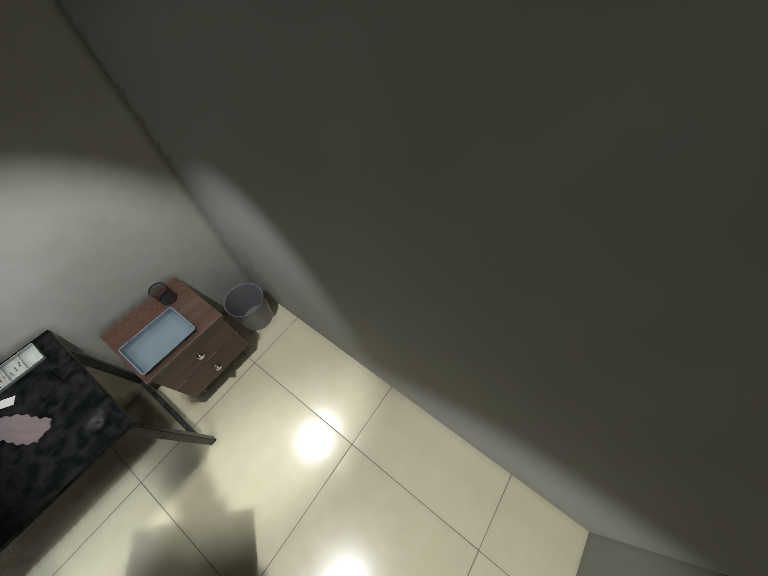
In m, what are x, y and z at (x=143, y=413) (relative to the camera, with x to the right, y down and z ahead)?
(-1.425, 0.743, 1.811)

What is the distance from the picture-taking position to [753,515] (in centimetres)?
64.7

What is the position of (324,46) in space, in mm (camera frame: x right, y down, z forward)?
(-89, -360, 456)

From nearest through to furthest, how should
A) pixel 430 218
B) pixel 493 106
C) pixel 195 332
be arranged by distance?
1. pixel 493 106
2. pixel 430 218
3. pixel 195 332

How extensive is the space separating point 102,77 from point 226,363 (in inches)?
54.43

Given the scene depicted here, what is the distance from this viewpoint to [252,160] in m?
0.855

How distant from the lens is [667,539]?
1018 millimetres

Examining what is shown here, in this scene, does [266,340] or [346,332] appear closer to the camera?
[346,332]

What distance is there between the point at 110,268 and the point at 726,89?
186.5 cm

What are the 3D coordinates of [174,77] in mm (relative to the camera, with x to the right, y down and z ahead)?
(-538, -540, 785)

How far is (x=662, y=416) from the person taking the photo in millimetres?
595

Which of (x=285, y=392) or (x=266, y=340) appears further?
(x=266, y=340)

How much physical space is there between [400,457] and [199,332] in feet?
4.102

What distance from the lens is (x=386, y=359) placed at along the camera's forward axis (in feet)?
4.979

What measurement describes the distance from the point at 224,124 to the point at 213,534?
1.870m

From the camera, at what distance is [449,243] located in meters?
0.606

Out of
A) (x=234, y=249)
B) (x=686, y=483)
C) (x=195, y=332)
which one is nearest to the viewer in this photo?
(x=686, y=483)

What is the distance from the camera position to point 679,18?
24.4 cm

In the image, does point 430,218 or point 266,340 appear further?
point 266,340

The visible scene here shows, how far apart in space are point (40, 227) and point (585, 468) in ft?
6.746

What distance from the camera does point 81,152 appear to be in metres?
1.079

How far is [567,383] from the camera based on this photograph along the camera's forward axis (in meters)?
0.710

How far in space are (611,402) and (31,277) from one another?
6.224ft
